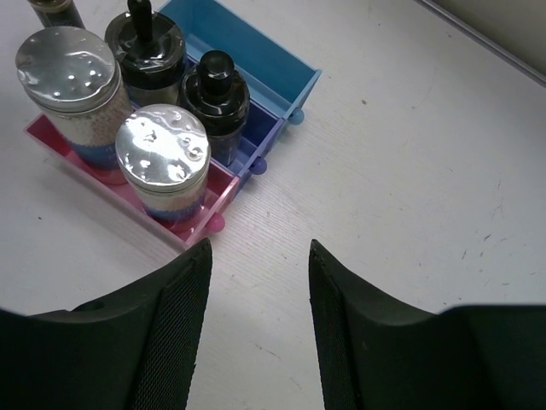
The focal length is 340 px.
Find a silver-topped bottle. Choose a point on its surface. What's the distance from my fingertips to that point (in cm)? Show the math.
Where the fingertips would meet: at (259, 247), depth ≈ 14.9 cm
Silver-topped bottle: at (162, 144), depth ≈ 20.8 cm
Forward = object depth - fingertip depth = 20.8 - 14.9 = 5.9 cm
Right of the fingertips ≈ -6.3 cm
Down from the fingertips ≈ -5.7 cm
Distance = sqrt(forward^2 + right^2 + down^2) = sqrt(5.9^2 + (-6.3)^2 + (-5.7)^2) = 10.3 cm
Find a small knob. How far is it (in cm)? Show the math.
Position in the image: (217, 66)
Edges: (198, 73), (233, 73)
Apparent size = 233 - 198 = 35 px
True size ≈ 2.6 cm
Depth = focal length * true size / apparent size = 340 * 2.6 / 35 = 25.3 cm
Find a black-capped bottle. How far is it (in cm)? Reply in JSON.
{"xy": [215, 94], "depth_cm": 25.7}
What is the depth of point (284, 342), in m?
0.34
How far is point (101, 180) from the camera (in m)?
0.29
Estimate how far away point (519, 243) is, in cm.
43.1
